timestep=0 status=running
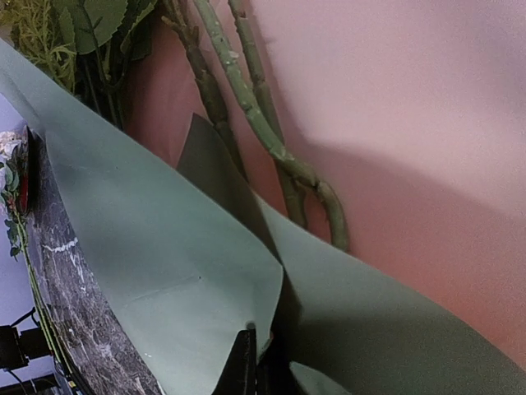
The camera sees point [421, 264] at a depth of 2.5 in.
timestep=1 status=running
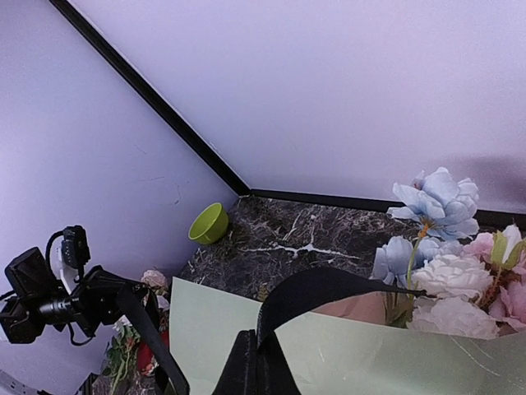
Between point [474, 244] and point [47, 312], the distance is 21.3 in.
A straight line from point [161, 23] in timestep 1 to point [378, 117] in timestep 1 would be 15.2 in long.
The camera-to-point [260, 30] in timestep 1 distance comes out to 12.0 in.
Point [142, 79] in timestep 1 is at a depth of 25.3 in.
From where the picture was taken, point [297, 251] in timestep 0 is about 3.0 in away.
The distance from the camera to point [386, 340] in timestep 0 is 2.5 in.
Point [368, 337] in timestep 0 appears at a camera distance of 2.6 in.
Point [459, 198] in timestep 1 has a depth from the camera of 5.9 in.
